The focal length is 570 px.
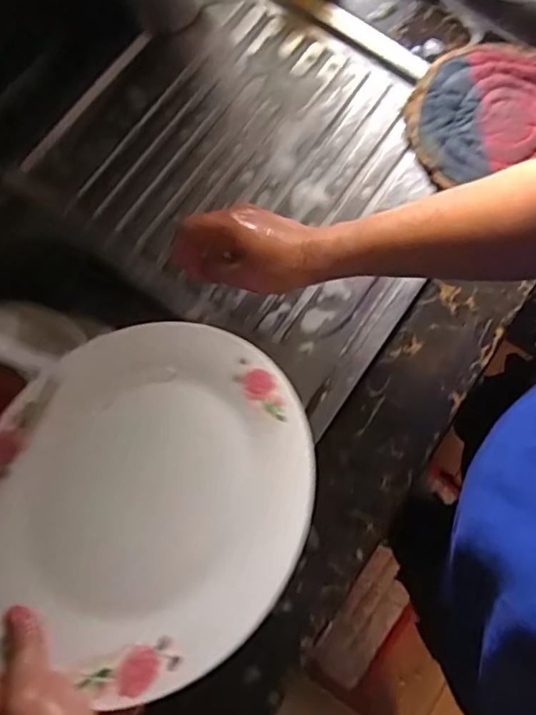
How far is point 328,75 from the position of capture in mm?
594

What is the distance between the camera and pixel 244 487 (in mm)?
445

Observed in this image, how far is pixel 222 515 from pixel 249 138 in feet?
1.205

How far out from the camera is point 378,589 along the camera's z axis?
4.385 feet

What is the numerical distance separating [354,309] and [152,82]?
0.328 m

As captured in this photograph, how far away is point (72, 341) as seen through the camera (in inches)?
22.34

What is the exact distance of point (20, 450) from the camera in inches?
18.91

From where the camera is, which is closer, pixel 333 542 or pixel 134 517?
pixel 134 517

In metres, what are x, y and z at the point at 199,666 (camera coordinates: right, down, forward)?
(-0.037, 0.180, 0.397)

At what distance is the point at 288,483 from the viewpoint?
17.31 inches

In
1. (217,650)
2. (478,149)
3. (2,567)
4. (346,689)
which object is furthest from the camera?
(346,689)

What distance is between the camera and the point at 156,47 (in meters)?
0.601

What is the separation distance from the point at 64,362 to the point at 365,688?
3.748 feet

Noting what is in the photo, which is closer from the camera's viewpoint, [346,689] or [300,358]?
[300,358]

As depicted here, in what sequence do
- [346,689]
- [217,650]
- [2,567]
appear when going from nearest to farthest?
[217,650] < [2,567] < [346,689]

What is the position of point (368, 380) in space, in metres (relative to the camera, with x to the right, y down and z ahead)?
(0.099, 0.021, 0.562)

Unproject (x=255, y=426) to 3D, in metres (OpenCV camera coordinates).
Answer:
(-0.007, 0.048, 0.452)

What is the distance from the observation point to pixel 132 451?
47.6 cm

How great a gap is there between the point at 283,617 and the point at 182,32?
23.81 inches

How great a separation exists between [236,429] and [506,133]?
1.317 ft

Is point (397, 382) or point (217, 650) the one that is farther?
point (397, 382)

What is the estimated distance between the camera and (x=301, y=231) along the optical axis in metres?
0.474

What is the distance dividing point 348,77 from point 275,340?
30.0 cm
